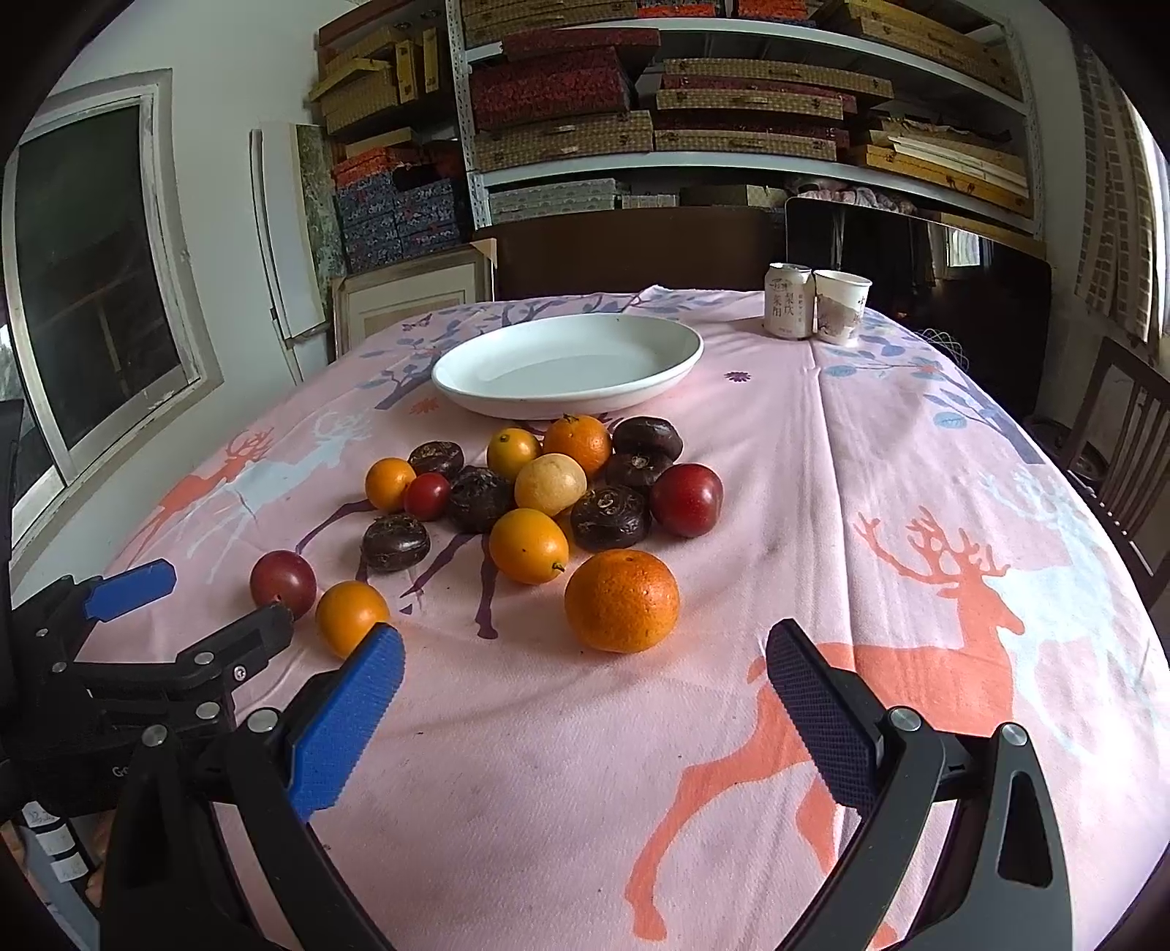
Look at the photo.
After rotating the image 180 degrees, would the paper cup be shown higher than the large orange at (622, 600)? no
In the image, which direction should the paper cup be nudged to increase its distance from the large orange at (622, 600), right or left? right
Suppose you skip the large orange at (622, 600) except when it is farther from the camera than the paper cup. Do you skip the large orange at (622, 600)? yes
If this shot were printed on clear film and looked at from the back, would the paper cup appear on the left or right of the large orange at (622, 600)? left
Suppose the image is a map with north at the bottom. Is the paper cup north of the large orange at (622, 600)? no
